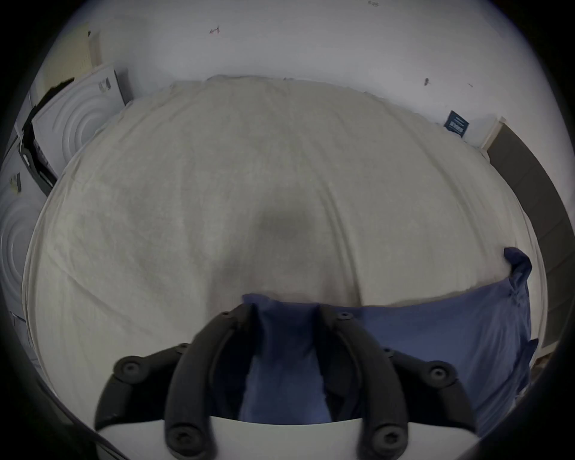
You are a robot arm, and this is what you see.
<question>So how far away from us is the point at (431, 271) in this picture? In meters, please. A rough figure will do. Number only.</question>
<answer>0.13</answer>
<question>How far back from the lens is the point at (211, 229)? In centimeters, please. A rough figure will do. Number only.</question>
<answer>13</answer>
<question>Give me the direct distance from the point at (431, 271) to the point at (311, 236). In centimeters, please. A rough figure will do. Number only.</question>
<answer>13</answer>
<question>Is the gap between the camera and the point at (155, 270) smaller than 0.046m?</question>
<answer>no</answer>
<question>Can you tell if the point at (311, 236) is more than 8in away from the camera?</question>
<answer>no</answer>
